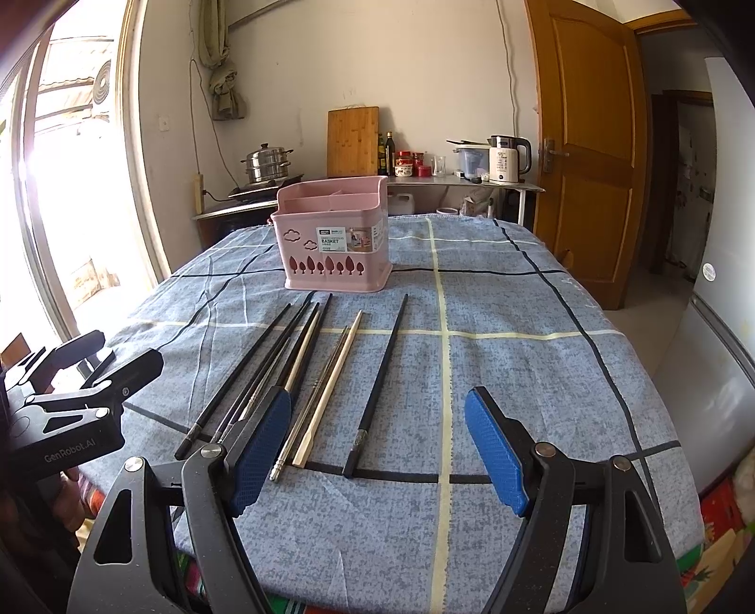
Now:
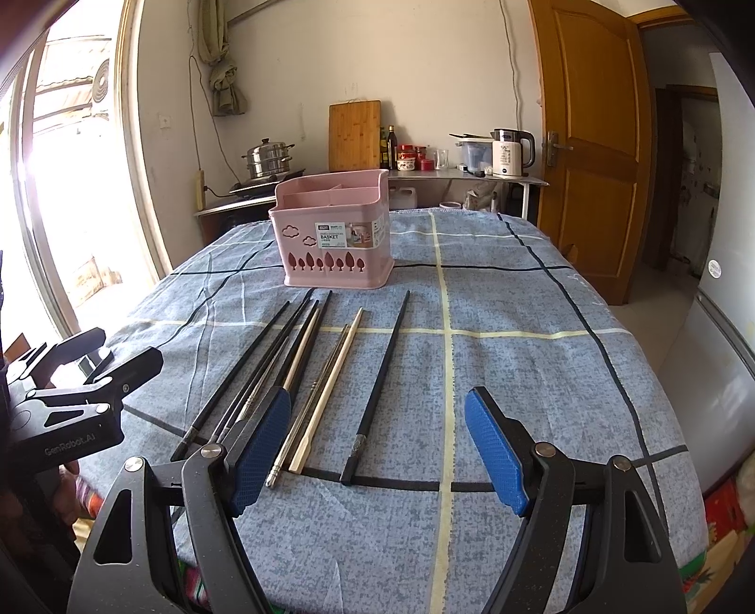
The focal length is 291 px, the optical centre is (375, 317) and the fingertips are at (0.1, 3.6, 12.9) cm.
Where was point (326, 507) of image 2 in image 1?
[329, 499]
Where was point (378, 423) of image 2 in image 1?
[379, 420]
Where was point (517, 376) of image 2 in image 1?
[512, 375]
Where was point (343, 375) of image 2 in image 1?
[343, 374]
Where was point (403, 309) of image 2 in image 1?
[402, 311]
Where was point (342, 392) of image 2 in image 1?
[343, 390]
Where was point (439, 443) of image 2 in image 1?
[437, 438]
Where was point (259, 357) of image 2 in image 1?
[261, 358]
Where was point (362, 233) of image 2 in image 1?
[362, 238]
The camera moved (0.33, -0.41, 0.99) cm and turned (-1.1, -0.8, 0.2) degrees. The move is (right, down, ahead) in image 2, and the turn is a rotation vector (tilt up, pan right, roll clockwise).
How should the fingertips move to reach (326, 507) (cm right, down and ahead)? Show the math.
Match in image 1: (329, 499)
Lens distortion: too large to triangulate
Depth by eye: about 14.8 cm
Right of the camera: about -3.0 cm
Down from the camera: about 11.5 cm
Offset = (right, down, depth) - fingertips = (-3.0, 11.5, 14.8) - (0.1, 3.6, 12.9) = (-3.1, 7.9, 1.9) cm
If I closed now, would that point be between the fingertips? no
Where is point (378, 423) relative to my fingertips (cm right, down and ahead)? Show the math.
Match in image 1: (379, 420)
Lens distortion: small
With the camera's turn undone = (379, 420) rotated by (1.1, 0.8, -0.2) degrees = (383, 414)
Shift in y = 414 - 423 = -9 px, too small to triangulate
Depth by eye: about 20.0 cm
Right of the camera: about 0.2 cm
Down from the camera: about 7.7 cm
Offset = (right, down, depth) - fingertips = (0.2, 7.7, 20.0) - (0.1, 3.6, 12.9) = (0.1, 4.1, 7.1) cm
If I closed now, would that point be between the fingertips? no
